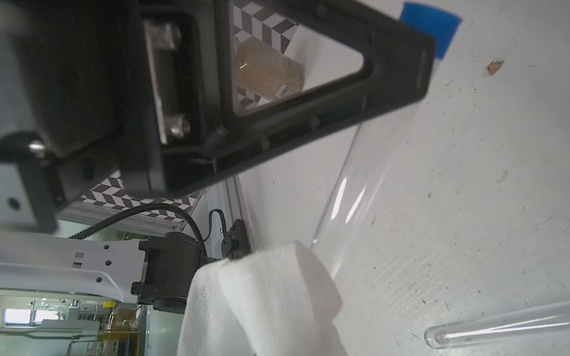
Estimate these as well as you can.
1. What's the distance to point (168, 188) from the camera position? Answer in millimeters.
Depth: 82 millimeters.
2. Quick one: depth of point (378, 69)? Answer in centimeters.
I'd estimate 8.7 centimeters.
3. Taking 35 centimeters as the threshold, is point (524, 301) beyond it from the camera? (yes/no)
no
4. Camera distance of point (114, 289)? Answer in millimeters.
About 320 millimeters from the camera.
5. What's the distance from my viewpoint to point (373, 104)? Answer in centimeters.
I'd say 9.1 centimeters.
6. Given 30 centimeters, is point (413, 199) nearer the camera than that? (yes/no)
yes
